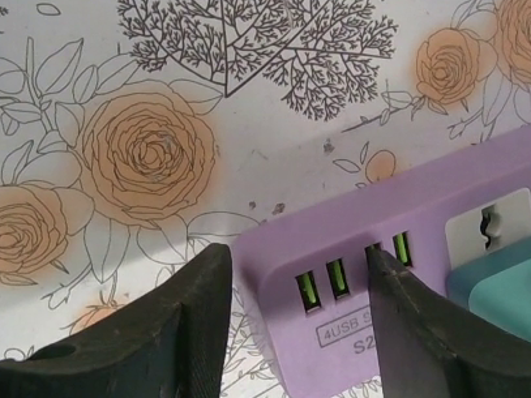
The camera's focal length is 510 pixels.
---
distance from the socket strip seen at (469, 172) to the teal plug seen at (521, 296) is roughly 4.4 centimetres
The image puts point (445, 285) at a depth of 15.6 centimetres.
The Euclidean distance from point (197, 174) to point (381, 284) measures 6.7 centimetres.
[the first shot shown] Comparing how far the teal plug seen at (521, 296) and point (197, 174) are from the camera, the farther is point (197, 174).
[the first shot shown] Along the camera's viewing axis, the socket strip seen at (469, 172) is 15.9 centimetres out.
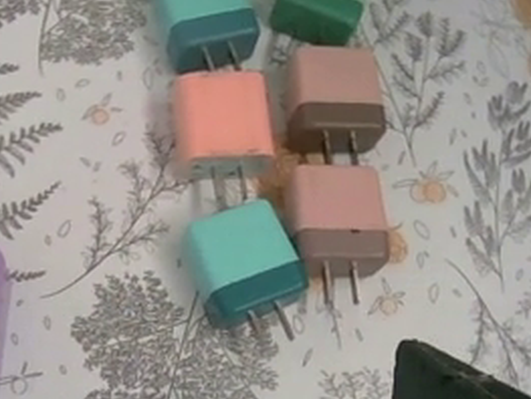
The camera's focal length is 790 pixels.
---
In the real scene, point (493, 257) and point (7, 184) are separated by 23.1 centimetres, point to point.
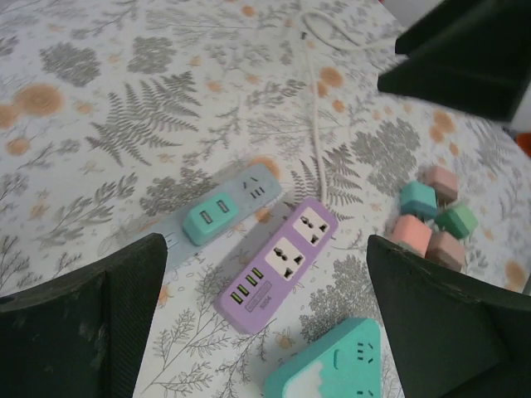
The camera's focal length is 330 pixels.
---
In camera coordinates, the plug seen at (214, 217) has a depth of 27.7 centimetres.
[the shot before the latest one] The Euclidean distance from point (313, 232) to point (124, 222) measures 8.5 centimetres.
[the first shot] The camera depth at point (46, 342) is 15.6 centimetres.
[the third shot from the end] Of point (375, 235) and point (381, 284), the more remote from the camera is point (375, 235).
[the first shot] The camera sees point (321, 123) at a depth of 16.6 centimetres.
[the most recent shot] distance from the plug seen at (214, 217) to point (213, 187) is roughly 9.7 centimetres
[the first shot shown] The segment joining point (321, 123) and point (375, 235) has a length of 4.3 centimetres.
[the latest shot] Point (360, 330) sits 32.4 centimetres from the camera.
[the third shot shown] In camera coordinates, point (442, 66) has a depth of 18.9 centimetres.
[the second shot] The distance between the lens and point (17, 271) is 33.4 centimetres.
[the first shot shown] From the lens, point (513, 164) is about 15.7 centimetres away.
